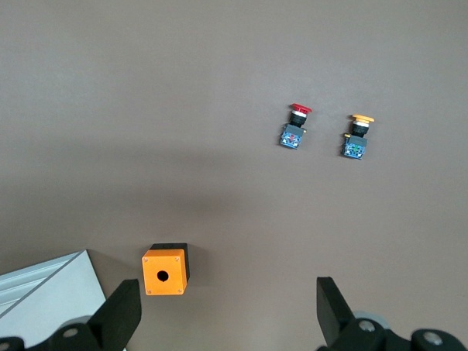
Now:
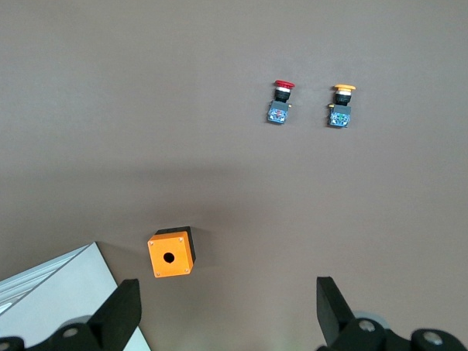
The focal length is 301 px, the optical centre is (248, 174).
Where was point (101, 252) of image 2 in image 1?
[91, 262]
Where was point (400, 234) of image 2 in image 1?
[402, 272]
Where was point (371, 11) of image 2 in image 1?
[398, 42]
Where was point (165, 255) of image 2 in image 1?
[159, 273]
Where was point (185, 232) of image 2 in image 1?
[182, 251]
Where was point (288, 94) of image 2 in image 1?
[304, 119]
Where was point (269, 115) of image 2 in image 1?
[282, 139]
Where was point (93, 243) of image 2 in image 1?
[84, 251]
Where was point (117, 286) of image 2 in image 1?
[104, 297]
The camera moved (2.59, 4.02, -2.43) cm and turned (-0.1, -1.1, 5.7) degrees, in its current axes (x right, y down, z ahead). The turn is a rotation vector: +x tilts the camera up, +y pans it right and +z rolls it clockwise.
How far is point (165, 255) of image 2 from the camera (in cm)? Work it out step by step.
Match in image 1: (159, 273)
Lens distortion: small
Corrected for the turn = (159, 273) rotated by (0.1, 1.1, -5.7) degrees = (175, 280)
Disparity in y = 280 - 255 = 25 px
Pixels from centre = 280 - 174 = 106 px
Depth = (focal length × move down - pixels from centre × move ahead) / disparity = (301 × 4.02 - 106 × (-2.43)) / 25 = (1210.02 - (-257.58)) / 25 = 1467.6 / 25 = 58.7 cm
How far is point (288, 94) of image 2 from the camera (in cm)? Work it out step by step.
Match in image 1: (304, 119)
Lens distortion: small
Corrected for the turn = (304, 119) rotated by (0.1, 1.1, -5.7) degrees = (304, 113)
Disparity in y = 113 - 94 = 19 px
Pixels from centre = 113 - 174 = -61 px
Depth = (focal length × move down - pixels from centre × move ahead) / disparity = (301 × 4.02 - (-61) × (-2.43)) / 19 = (1210.02 - 148.23) / 19 = 1061.79 / 19 = 55.9 cm
